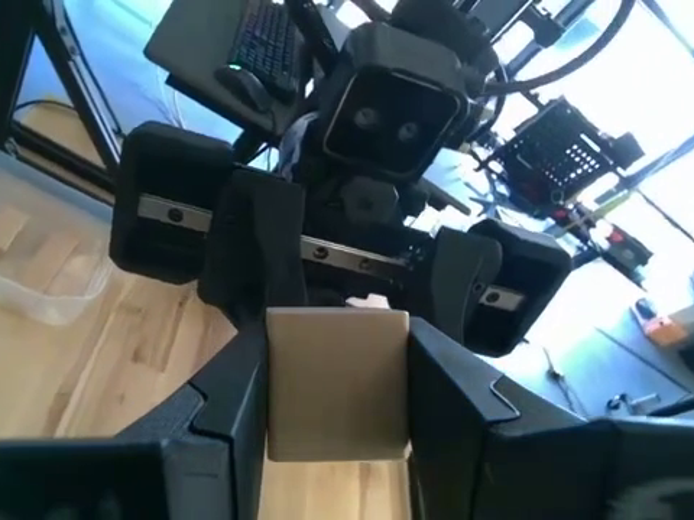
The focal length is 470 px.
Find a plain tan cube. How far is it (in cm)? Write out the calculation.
Pixel: (339, 369)
Opposite edges: (337, 308), (337, 460)
Apparent size = 460 - 308 = 152 px
Physical size ≈ 3.1 cm
Distance = focal length · physical size / apparent size = 470 · 3.1 / 152 = 9.6 cm
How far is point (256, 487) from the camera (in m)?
0.08
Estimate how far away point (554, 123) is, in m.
2.09
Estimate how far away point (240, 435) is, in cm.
6.5
